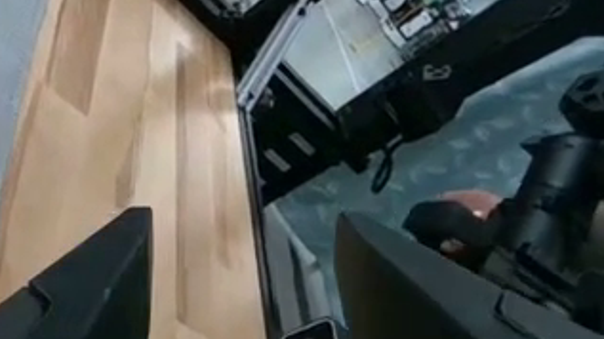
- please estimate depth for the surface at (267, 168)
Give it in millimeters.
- Approx. 856 millimeters.
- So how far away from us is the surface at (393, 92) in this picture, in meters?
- Approx. 0.858 meters.
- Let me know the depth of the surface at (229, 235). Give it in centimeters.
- Approx. 48.9 centimeters.
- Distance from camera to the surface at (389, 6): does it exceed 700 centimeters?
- Nope.
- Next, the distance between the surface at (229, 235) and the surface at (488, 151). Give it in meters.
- Approx. 2.177 meters.
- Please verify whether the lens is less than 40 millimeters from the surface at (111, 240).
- Nope.
